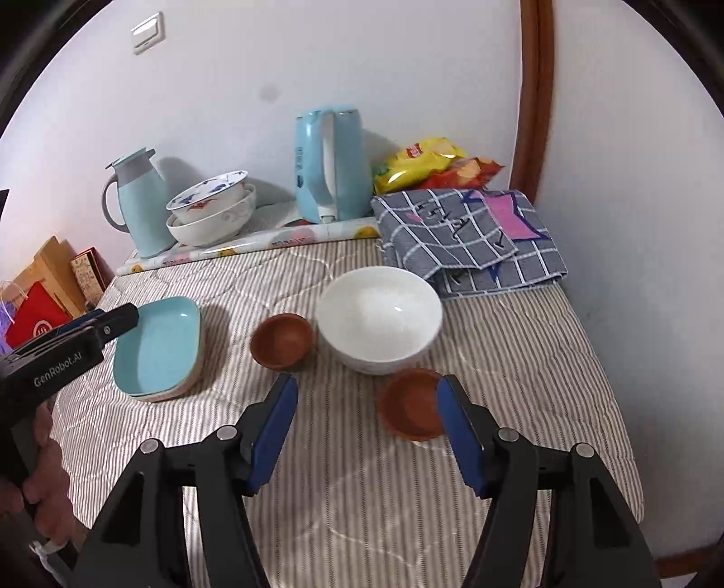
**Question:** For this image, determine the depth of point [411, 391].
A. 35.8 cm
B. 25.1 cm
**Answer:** B.

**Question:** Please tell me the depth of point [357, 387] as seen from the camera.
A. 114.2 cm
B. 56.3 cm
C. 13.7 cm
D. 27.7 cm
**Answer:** D.

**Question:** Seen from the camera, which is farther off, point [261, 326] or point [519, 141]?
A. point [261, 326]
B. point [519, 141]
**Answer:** B.

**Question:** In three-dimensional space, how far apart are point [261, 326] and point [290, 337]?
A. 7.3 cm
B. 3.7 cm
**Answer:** B.

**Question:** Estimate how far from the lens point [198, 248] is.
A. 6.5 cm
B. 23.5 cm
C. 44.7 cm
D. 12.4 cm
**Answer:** C.

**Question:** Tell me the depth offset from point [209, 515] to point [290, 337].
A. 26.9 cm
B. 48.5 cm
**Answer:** A.

